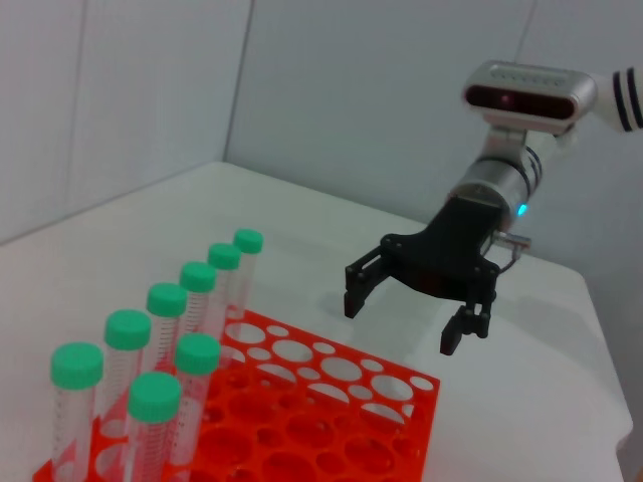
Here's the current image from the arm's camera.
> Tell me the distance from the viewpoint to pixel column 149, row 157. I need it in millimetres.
744
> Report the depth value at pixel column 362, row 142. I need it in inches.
35.6
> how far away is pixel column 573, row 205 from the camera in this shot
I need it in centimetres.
86.7
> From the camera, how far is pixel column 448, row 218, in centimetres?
46.6
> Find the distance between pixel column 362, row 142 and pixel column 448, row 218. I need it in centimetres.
45.8
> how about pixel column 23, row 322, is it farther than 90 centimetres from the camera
no
